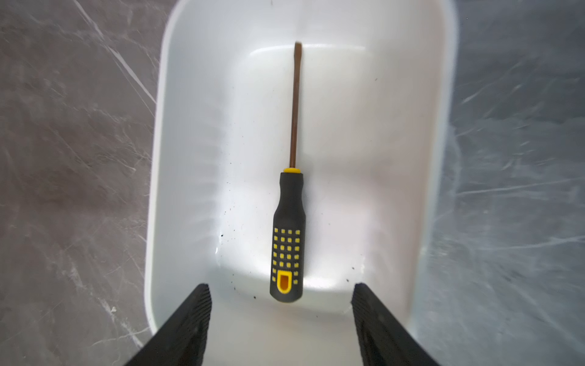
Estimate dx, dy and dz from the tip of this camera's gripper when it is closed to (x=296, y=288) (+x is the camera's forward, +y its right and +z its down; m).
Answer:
(0.055, 0.008, 0.025)

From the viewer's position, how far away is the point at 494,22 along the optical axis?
0.14 meters

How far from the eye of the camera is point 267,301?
0.18m

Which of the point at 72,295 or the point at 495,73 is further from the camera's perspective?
the point at 72,295

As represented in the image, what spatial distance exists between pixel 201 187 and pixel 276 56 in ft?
0.39

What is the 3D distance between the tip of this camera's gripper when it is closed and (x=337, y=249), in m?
0.08

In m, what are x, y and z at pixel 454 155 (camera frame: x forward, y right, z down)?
(0.144, 0.117, -0.015)

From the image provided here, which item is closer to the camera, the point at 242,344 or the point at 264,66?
the point at 242,344

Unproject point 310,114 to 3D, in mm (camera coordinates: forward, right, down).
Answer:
(166, 18, -48)

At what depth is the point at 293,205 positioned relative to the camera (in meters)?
0.15

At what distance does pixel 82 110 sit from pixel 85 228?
0.12 m

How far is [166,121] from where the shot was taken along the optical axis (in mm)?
139

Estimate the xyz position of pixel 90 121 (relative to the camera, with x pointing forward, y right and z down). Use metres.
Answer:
(0.226, -0.218, -0.058)

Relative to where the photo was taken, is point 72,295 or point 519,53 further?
point 72,295

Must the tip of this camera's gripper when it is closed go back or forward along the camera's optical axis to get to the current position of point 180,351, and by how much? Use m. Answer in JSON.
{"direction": "back", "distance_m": 0.031}

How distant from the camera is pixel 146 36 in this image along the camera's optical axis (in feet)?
0.67

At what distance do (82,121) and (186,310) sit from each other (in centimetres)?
26.9

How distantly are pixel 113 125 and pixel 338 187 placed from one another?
240 millimetres

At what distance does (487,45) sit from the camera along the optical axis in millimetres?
137

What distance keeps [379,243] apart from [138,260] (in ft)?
0.78

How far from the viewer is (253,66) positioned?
0.17 m

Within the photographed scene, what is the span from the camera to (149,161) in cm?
20.8

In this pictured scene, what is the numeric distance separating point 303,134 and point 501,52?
0.14 m

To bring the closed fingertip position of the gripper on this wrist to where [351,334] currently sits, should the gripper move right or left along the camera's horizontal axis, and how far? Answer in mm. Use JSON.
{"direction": "right", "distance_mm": 49}

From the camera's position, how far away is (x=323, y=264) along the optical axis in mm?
167
